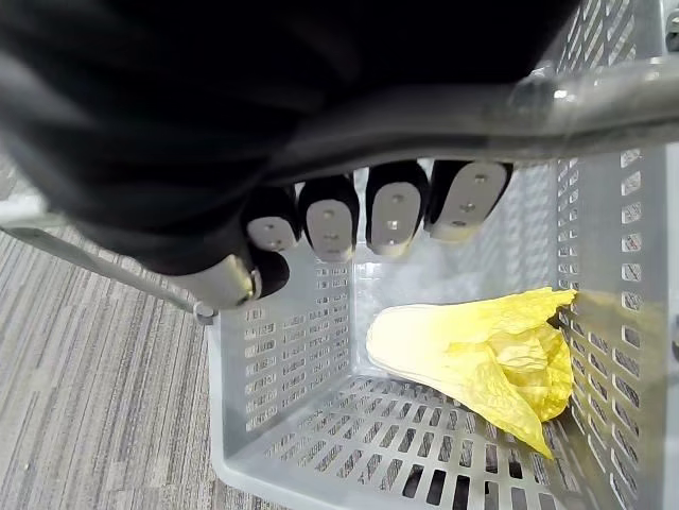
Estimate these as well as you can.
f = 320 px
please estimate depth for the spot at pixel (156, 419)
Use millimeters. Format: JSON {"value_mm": 774}
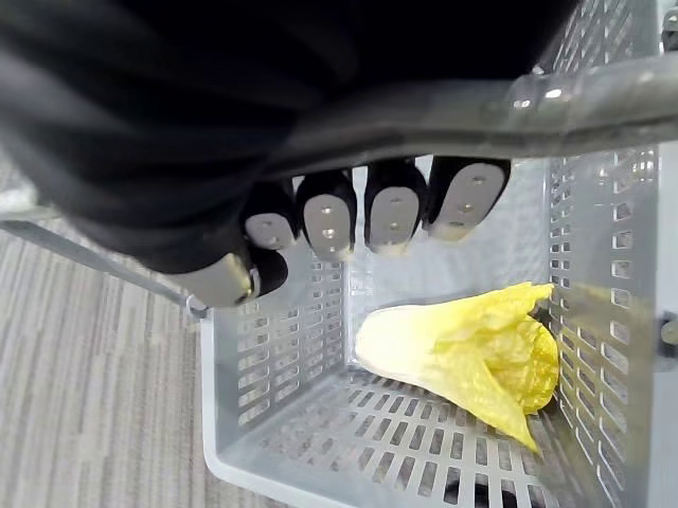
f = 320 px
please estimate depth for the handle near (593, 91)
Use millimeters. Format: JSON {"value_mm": 50}
